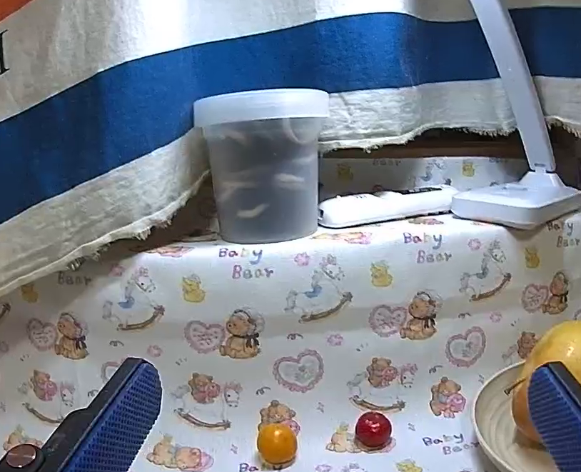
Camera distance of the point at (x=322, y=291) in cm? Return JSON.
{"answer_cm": 30.5}

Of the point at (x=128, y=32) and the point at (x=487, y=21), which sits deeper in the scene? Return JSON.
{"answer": "point at (x=487, y=21)"}

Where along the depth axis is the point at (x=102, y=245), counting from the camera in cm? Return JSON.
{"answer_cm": 27.6}

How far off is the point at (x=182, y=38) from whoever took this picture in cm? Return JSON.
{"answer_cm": 29.7}

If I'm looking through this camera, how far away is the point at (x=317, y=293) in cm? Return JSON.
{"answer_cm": 30.5}

